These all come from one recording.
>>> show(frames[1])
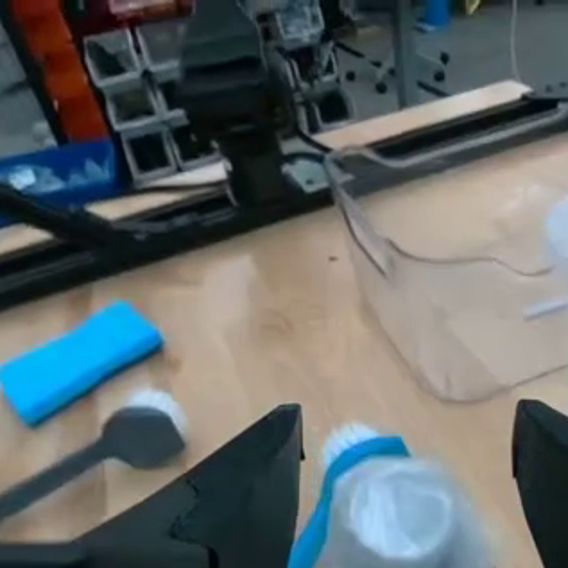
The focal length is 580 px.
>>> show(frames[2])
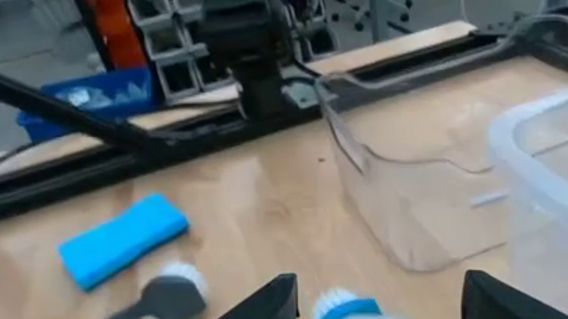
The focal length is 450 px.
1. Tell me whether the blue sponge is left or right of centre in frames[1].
left
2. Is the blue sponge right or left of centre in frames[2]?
left
